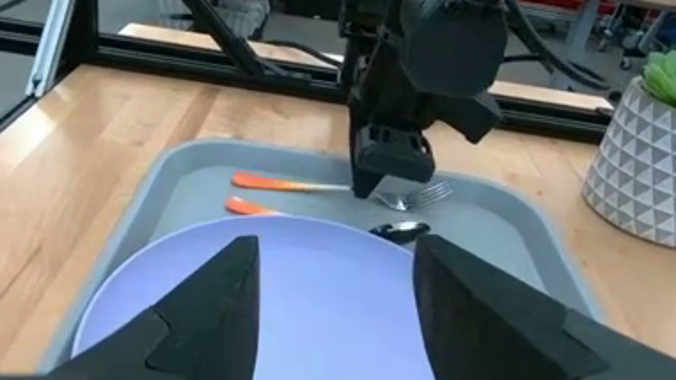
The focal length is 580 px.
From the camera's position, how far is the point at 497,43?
356mm

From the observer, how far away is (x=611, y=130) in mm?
575

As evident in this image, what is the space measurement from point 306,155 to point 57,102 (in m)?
0.28

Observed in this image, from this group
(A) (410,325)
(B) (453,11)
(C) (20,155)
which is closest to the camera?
(B) (453,11)

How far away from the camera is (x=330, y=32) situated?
11.640ft

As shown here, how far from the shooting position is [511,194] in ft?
1.80

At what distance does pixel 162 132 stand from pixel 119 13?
2.86 m

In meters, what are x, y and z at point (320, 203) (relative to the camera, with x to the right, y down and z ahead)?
(-0.017, 0.012, 0.522)

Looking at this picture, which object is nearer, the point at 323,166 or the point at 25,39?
the point at 323,166

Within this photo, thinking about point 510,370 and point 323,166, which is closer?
point 510,370

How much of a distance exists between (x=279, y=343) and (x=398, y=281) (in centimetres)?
10.5

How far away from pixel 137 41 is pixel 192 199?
1.166 feet

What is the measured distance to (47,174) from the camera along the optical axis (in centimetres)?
47.7

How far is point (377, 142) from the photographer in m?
0.41

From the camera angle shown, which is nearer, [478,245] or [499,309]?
[499,309]

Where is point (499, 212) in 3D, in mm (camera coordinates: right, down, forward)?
(147, 20, 553)

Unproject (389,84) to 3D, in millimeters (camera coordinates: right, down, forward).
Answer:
(38, -80, 441)

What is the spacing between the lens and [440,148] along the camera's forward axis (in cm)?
66.1

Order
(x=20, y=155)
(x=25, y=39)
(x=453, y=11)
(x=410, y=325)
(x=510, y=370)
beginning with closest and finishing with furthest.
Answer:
1. (x=510, y=370)
2. (x=453, y=11)
3. (x=410, y=325)
4. (x=20, y=155)
5. (x=25, y=39)

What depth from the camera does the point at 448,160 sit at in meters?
0.64

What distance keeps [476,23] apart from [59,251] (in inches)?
12.64

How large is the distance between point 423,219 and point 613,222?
190mm

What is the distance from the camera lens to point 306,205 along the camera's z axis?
0.51m
